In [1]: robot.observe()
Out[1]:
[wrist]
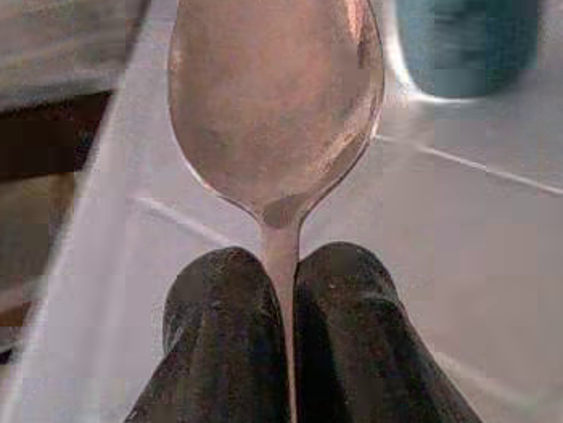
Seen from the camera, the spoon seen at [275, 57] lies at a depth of 12.4 cm.
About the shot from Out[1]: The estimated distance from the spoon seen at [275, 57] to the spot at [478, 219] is 16.8 cm.
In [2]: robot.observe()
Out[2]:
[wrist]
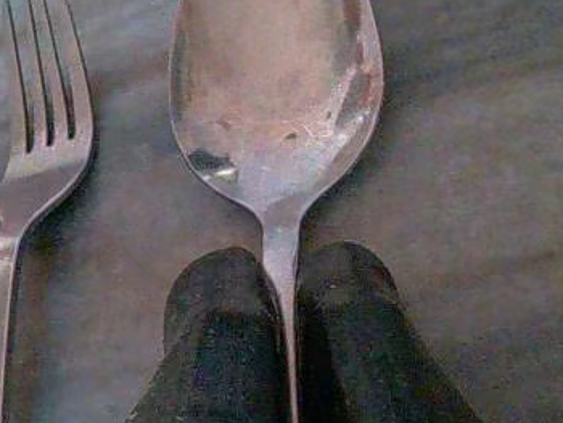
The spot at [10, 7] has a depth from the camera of 16.4 cm.
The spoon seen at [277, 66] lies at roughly 12.1 cm from the camera.
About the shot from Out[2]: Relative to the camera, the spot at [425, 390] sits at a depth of 7.2 cm.
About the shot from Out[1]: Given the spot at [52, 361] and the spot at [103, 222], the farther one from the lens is the spot at [103, 222].
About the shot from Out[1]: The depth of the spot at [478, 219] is 26.8 cm.
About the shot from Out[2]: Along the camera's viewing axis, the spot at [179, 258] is 10.7 cm out.
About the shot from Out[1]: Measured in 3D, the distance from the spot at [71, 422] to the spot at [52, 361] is 3.3 cm.
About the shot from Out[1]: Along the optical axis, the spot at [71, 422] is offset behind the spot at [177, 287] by 10.8 cm.
